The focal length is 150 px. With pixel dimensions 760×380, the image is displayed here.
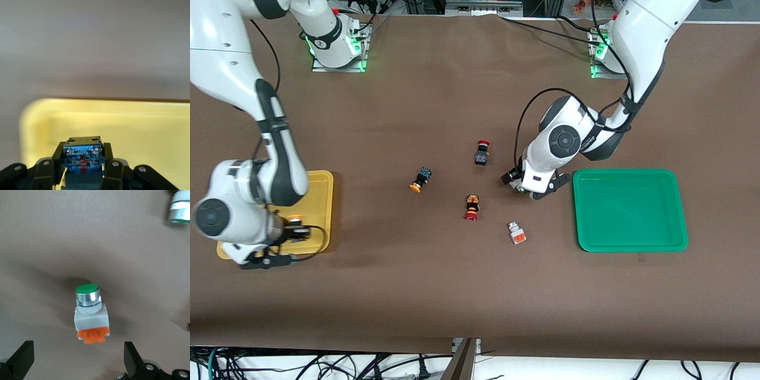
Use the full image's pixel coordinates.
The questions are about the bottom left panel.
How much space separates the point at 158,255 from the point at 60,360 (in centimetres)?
19.2

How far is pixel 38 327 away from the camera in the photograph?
0.20m

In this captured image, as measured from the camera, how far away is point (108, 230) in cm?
16.1

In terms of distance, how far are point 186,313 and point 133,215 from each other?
142 millimetres

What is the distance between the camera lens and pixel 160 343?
21.8 cm

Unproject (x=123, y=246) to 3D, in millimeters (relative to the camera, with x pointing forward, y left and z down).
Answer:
(168, -31, -41)

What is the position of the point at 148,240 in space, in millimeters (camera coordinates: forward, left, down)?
(168, -58, -48)

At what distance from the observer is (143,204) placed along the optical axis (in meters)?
0.15

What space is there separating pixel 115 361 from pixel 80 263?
0.15 m

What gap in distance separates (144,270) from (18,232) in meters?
0.14

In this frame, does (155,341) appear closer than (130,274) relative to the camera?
No

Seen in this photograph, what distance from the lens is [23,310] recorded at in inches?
7.31

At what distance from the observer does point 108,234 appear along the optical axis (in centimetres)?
16.3

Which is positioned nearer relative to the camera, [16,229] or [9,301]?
[16,229]

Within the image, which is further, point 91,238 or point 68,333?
point 68,333

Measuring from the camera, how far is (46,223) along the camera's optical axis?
0.15 m

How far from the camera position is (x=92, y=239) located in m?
0.16
